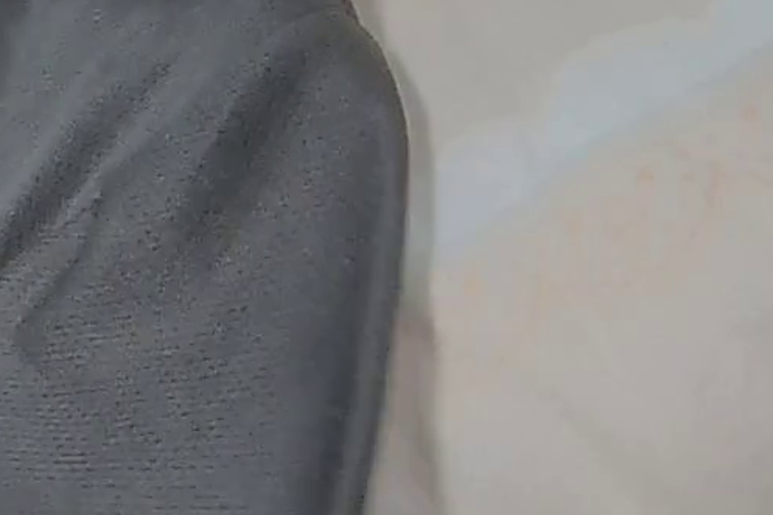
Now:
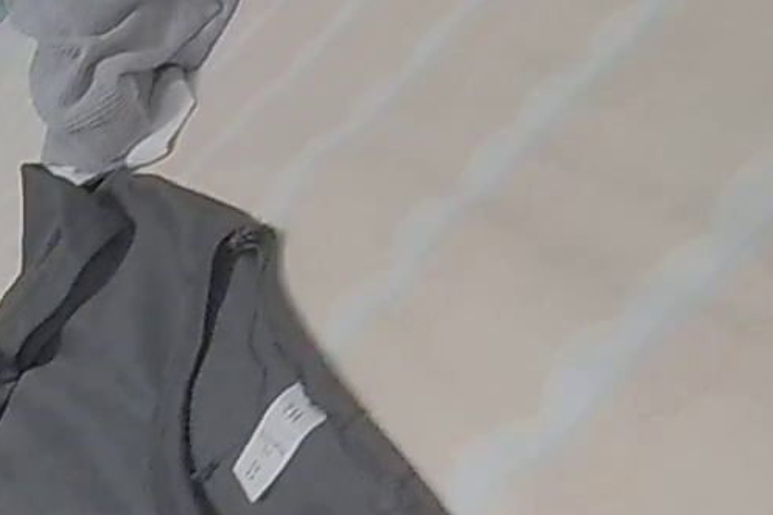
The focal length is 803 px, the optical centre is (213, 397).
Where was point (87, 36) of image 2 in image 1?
out of view
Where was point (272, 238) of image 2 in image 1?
out of view
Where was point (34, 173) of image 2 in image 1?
out of view
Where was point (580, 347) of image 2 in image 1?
out of view
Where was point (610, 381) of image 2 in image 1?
out of view
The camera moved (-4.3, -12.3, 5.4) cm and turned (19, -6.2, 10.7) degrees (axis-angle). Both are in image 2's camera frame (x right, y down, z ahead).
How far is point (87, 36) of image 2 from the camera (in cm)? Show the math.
Same point in image 1: out of view, so can't triangulate
Estimated depth ~ 39.8 cm
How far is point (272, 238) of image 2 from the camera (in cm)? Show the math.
Same point in image 1: out of view, so can't triangulate
Estimated depth ~ 28.3 cm
